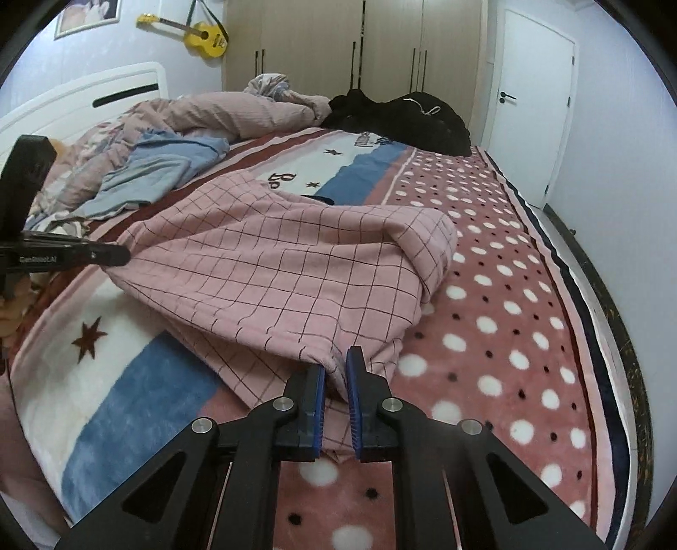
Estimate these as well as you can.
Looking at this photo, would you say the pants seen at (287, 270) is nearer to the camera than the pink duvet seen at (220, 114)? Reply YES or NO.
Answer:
YES
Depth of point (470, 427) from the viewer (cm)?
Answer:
Measured from the camera, point (470, 427) is 6.1 centimeters away.
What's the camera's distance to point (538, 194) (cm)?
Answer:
Looking through the camera, point (538, 194) is about 189.4 centimeters away.
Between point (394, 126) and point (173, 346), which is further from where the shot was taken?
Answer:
Of point (173, 346) and point (394, 126), the one farther from the camera is point (394, 126).
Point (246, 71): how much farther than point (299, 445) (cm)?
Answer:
Relative to point (299, 445), point (246, 71) is further back by 148.6 centimeters.
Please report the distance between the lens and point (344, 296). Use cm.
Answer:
The estimated depth of point (344, 296) from the camera is 15.3 centimeters.
